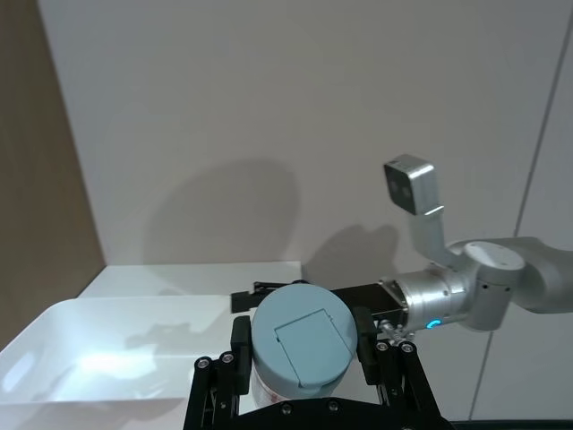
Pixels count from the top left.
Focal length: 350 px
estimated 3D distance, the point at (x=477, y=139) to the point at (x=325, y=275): 18 inches
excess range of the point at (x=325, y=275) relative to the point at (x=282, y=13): 9 inches
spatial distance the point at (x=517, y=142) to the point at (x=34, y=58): 38 inches
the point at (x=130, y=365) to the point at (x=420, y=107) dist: 28 inches
